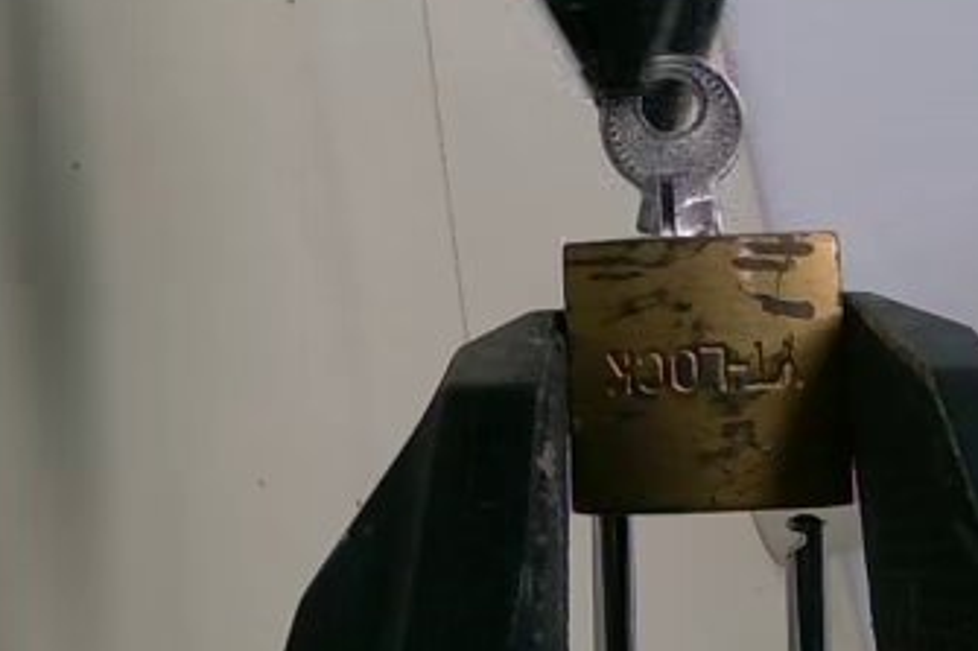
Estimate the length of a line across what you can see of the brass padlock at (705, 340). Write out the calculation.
Real size ~ 2.3 cm
Endpoints: (701, 239), (713, 510)
Size in the image = sqrt((713 - 701)**2 + (510 - 239)**2) = 271 px
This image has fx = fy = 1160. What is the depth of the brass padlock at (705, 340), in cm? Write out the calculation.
Distance = focal length * real size / size in the image = 1160 * 2.3 / 271 = 9.8 cm
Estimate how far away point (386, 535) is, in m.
0.071
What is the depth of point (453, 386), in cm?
8.4
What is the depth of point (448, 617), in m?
0.064
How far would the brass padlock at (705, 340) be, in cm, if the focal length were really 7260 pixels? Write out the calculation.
Distance = focal length * real size / size in the image = 7260 * 2.3 / 271 = 61.6 cm
